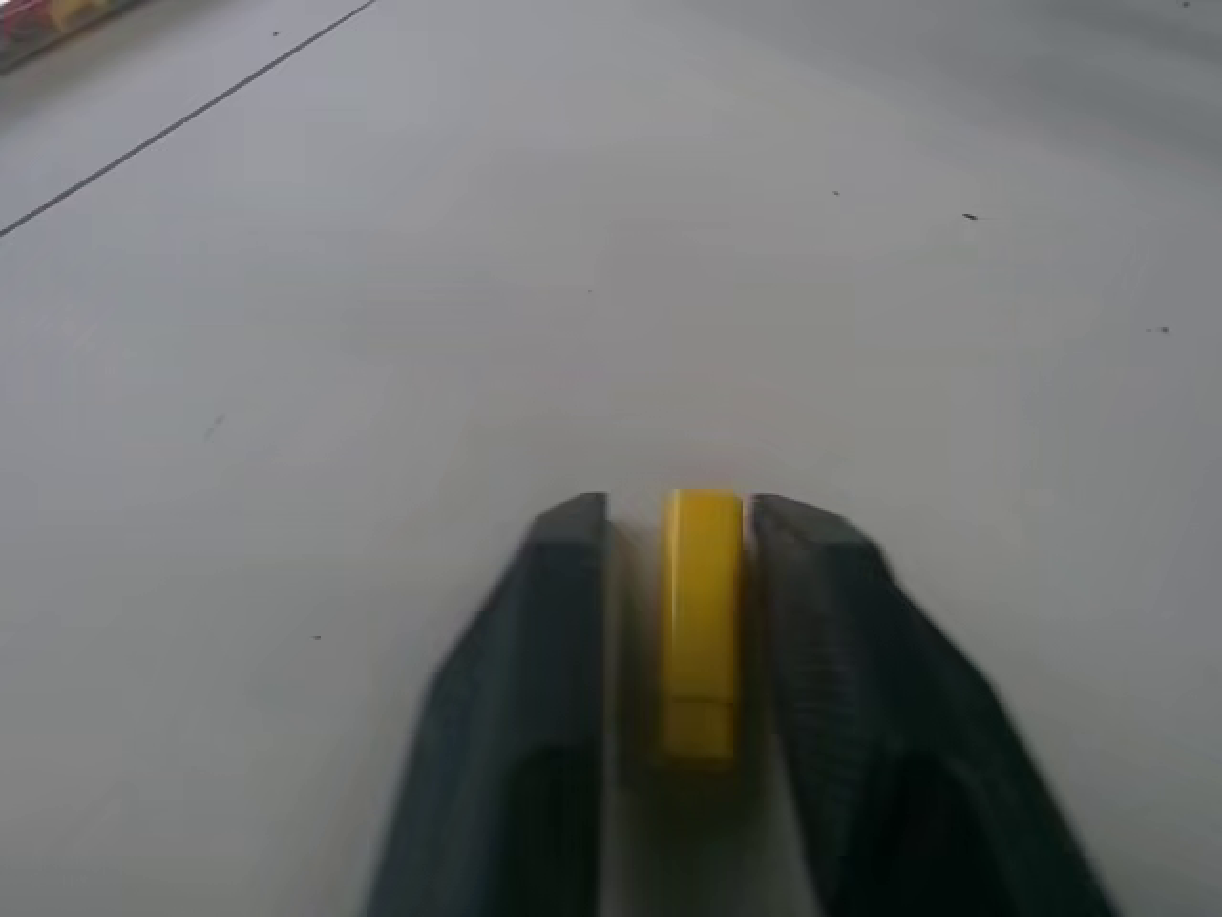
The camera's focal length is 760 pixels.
<question>Camera distance of the cap? No need to be exact. Tell me briefly.</question>
<answer>About 9 centimetres.</answer>
<question>The cap length? No need to be exact. Answer in a sentence.</question>
<answer>That's around 3 centimetres.</answer>
